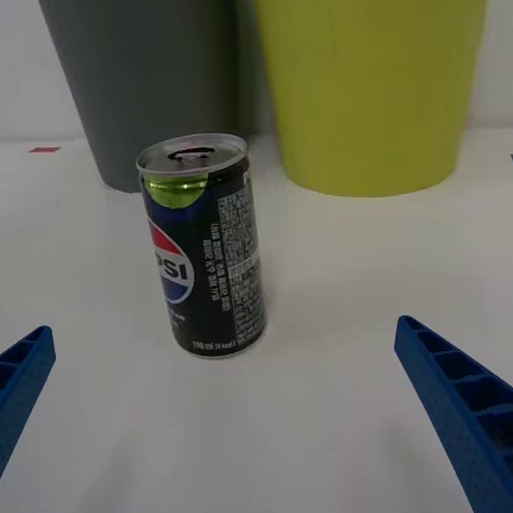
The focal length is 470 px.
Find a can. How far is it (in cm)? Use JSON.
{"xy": [200, 211], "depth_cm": 20.2}
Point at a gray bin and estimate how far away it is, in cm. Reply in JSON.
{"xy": [141, 33], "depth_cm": 37.9}
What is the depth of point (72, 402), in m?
0.224
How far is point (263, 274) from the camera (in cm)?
30.4
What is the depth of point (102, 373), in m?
0.240
